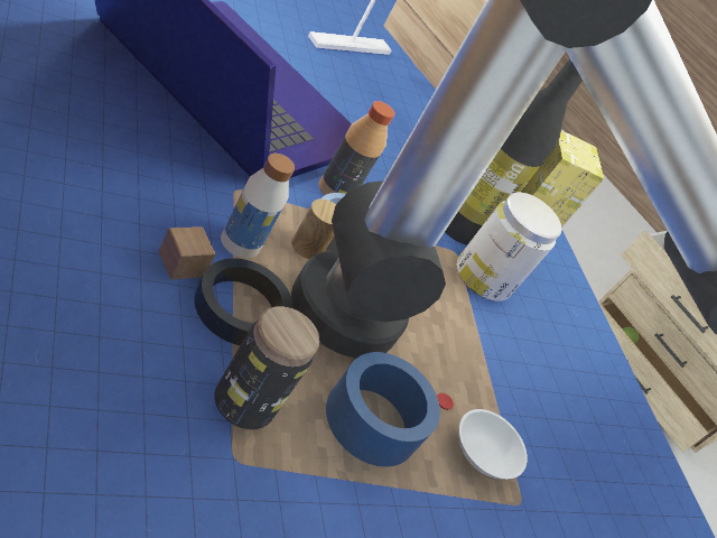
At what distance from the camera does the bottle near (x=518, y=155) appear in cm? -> 102.4 centimetres
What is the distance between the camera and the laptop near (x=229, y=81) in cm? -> 90.3 centimetres
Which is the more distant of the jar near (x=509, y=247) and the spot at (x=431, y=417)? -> the jar near (x=509, y=247)
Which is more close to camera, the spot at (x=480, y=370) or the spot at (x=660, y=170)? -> the spot at (x=660, y=170)
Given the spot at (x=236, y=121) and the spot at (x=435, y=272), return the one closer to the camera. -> the spot at (x=435, y=272)
